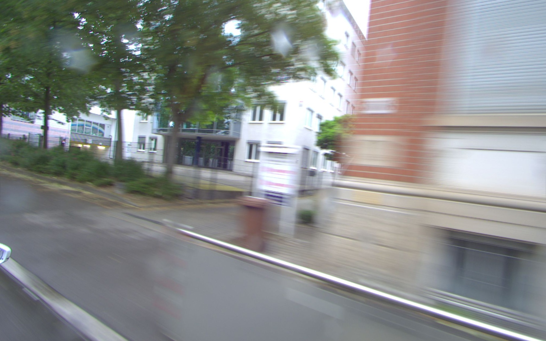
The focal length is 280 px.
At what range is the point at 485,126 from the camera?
123 inches

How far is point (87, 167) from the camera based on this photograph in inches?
395

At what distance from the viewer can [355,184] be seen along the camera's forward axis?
3.64 meters

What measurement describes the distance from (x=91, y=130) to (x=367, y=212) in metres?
51.1

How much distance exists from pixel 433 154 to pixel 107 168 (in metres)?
10.6

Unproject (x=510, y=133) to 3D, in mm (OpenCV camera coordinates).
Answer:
(2571, -471, 3060)

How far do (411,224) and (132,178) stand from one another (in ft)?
29.3

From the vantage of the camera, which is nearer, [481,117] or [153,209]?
[481,117]

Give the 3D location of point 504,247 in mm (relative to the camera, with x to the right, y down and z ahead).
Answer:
(2511, 730, 3066)

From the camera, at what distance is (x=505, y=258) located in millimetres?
3085

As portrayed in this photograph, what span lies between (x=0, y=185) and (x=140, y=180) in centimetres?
444

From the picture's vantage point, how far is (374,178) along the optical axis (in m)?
3.60

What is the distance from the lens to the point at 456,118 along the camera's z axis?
10.7 feet

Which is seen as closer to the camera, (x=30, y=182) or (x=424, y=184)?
(x=424, y=184)

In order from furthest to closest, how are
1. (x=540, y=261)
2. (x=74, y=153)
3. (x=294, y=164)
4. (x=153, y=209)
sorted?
(x=74, y=153) → (x=153, y=209) → (x=294, y=164) → (x=540, y=261)

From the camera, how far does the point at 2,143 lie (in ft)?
51.7

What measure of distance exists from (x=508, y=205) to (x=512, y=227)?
0.22 metres

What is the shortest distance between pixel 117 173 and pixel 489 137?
32.7 feet

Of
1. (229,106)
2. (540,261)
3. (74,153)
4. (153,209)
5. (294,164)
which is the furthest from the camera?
(74,153)

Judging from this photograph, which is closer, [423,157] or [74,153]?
[423,157]

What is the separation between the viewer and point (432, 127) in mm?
3399

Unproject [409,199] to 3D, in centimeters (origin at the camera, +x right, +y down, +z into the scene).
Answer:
(160, 25, 331)

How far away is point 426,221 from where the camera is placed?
10.9 ft
